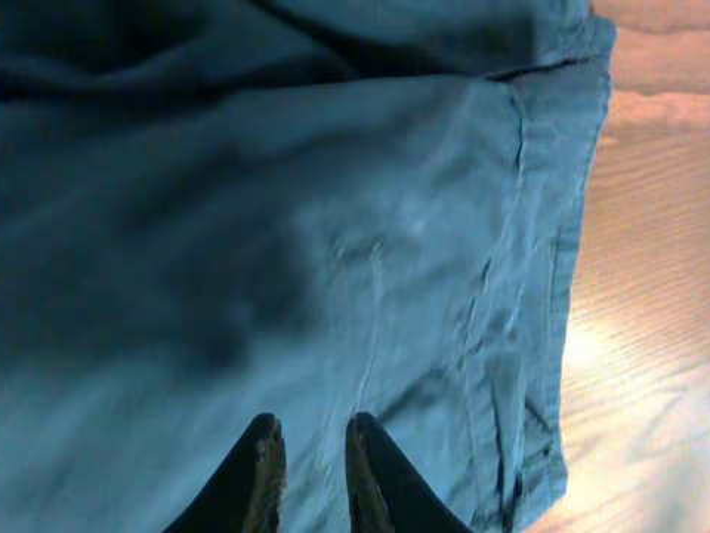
| extra camera distance pixel <175, 290> compared to pixel <18, 61> (cm) | 3 |
| extra camera distance pixel <682, 360> compared to pixel <92, 434> (cm) | 20 |
| extra camera distance pixel <511, 133> compared to pixel <52, 162> (cm) | 8 |
| range to pixel <161, 64> (cm) | 13 |
| direct distance pixel <511, 133>–pixel <682, 360> (cm) | 24 |
| measured distance pixel <18, 61> to pixel <161, 64> (cm) | 3 |
| pixel <92, 434> to pixel <175, 290> dist (cm) | 5 |
